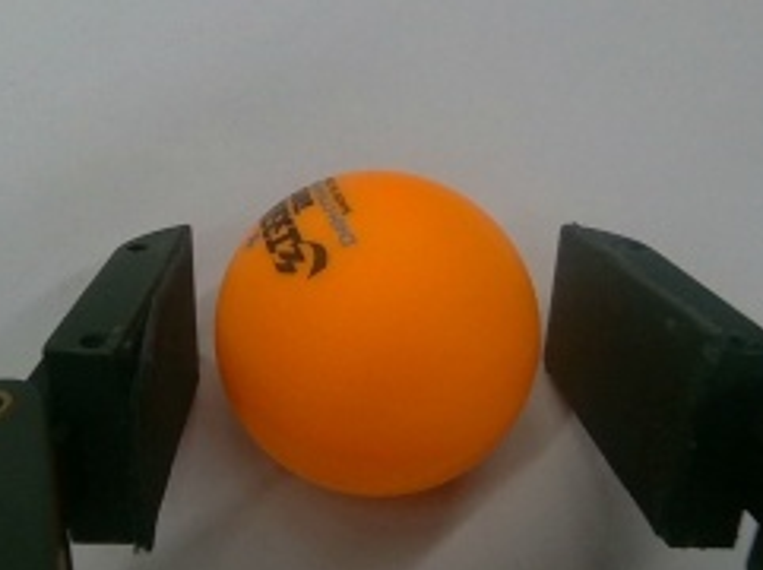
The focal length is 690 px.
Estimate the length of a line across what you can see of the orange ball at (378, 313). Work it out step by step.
Physical size ≈ 3.8 cm
Opposite edges: (378, 172), (378, 495)
Apparent size = 495 − 172 = 323 px
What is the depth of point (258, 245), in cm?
8.0
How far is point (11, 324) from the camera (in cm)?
11.2
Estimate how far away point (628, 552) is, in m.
0.094
